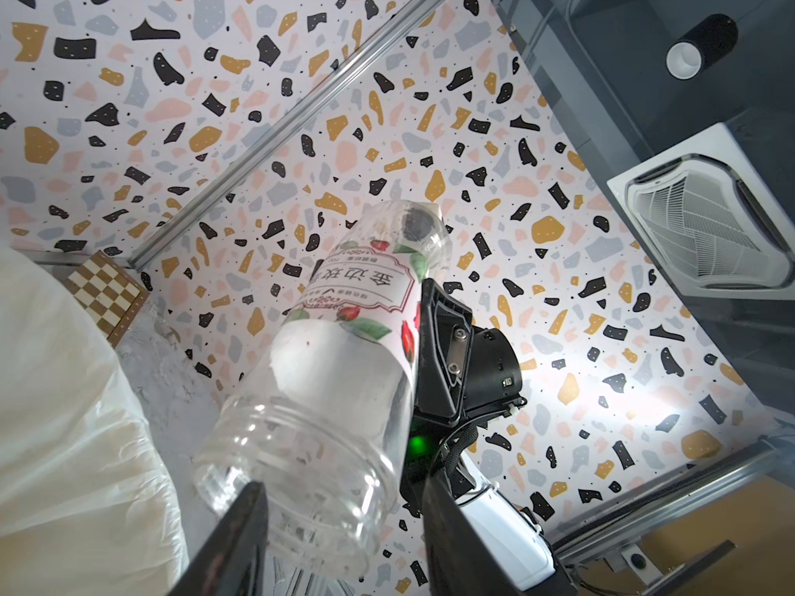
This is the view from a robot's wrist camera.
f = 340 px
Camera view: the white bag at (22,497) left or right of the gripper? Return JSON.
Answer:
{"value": "left"}
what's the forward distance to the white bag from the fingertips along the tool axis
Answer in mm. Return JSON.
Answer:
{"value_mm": 79}
